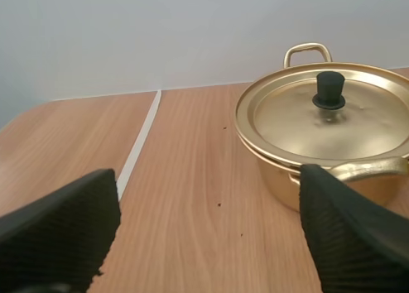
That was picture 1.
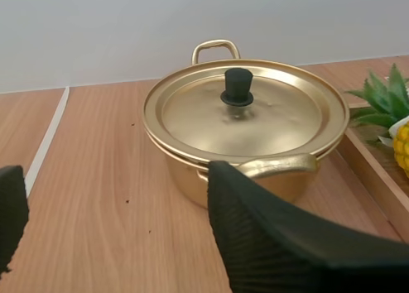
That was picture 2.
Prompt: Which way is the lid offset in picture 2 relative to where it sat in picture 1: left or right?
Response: Left.

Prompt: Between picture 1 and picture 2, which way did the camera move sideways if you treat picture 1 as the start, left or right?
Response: Right.

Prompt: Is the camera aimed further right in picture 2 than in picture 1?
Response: Yes.

